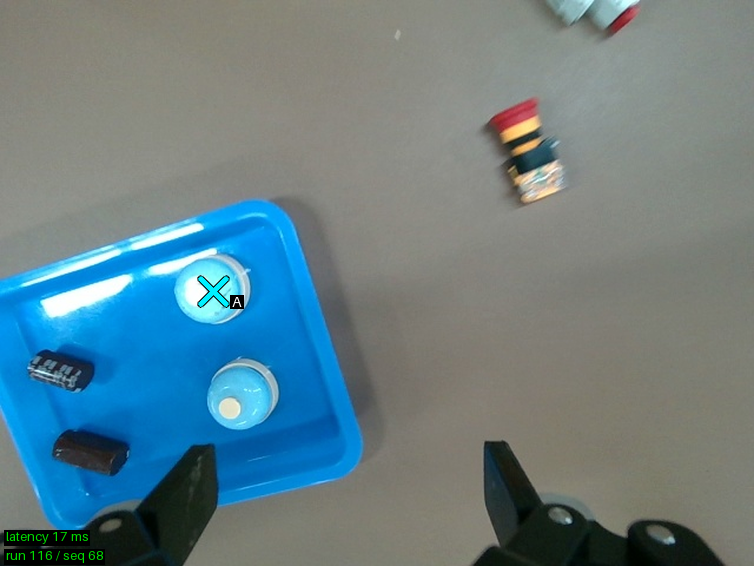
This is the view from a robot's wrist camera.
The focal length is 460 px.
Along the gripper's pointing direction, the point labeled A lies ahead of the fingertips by 0.23 m.
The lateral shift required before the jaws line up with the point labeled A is 0.13 m left.
